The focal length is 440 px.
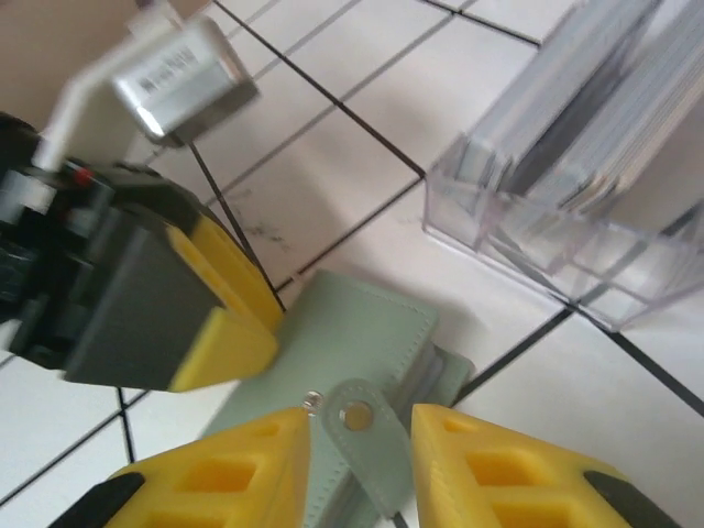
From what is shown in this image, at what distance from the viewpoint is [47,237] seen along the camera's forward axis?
14.2 centimetres

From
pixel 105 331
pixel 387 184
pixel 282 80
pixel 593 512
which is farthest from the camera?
pixel 282 80

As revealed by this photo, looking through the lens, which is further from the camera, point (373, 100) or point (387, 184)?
point (373, 100)

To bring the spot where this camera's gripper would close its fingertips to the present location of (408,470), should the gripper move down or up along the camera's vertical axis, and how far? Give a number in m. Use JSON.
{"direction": "down", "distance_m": 0.033}

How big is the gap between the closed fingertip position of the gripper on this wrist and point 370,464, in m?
0.06

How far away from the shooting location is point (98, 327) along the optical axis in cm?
14.0

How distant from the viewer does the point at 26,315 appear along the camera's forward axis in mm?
143

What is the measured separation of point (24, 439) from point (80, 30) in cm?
45.6

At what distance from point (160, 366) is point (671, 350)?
0.564 ft

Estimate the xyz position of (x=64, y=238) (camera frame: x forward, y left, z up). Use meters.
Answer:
(0.144, 0.096, 0.010)

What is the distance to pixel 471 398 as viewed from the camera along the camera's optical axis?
0.16m

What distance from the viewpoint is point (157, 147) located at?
0.36 metres

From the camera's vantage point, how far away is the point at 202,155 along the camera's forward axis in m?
0.32

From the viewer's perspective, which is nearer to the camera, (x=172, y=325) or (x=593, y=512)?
(x=593, y=512)

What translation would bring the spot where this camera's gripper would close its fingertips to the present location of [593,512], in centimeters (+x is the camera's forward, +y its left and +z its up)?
(-3.9, -2.8, 0.4)

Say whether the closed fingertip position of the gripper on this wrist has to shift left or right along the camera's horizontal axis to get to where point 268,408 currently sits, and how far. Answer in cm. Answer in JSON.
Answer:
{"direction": "left", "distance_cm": 3.5}

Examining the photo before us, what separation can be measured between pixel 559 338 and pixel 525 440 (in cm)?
10.0

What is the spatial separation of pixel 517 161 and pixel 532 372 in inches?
2.97

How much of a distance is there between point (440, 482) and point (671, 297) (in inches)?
5.03

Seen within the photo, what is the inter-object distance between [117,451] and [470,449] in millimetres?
208

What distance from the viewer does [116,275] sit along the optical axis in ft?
0.46

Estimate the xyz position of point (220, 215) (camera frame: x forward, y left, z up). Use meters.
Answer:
(0.278, 0.084, 0.034)

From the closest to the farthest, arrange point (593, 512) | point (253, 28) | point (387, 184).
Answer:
1. point (593, 512)
2. point (387, 184)
3. point (253, 28)

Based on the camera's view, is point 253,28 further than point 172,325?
Yes

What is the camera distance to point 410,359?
0.16 metres

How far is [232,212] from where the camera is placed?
274 millimetres

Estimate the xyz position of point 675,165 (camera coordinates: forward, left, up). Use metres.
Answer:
(0.174, -0.131, 0.042)
